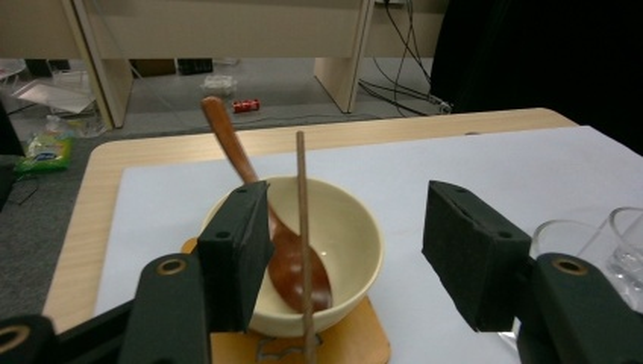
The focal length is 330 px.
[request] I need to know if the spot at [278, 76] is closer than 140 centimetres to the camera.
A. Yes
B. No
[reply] B.
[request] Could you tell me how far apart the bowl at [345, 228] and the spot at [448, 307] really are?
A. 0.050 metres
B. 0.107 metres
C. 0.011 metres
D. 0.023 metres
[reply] B.
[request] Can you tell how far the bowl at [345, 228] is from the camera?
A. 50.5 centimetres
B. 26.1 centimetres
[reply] B.
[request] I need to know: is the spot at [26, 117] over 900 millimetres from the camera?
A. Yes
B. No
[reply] A.
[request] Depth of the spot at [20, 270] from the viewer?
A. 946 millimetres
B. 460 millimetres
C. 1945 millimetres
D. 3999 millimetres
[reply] A.
